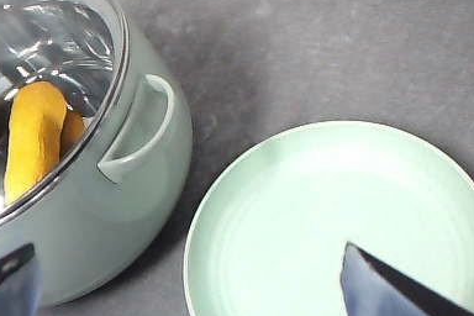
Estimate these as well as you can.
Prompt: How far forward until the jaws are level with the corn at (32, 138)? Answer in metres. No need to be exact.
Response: Roughly 0.29 m

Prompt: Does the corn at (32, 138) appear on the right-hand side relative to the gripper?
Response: Nope

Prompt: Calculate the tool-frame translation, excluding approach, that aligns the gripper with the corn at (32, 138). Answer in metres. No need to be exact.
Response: 0.12 m to the left / 0.07 m down

